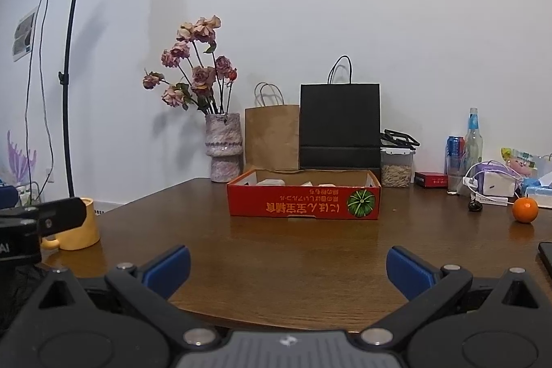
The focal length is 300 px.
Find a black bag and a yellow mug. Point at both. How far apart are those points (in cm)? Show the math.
Black bag: at (339, 115), depth ≈ 91.4 cm
Yellow mug: at (80, 238), depth ≈ 44.0 cm
Gap in the image plane ≈ 60.9 cm
Depth gap = 91.4 − 44.0 = 47.4 cm
Straight-line distance = √(gap in the image plane² + depth gap²) = √(60.9² + 47.4²) = 77.2 cm
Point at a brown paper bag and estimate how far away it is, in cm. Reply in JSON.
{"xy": [271, 146], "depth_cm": 102.1}
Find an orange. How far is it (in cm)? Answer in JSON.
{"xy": [524, 208], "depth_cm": 50.8}
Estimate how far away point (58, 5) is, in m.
1.24
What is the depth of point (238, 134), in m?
1.04
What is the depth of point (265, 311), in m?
0.32
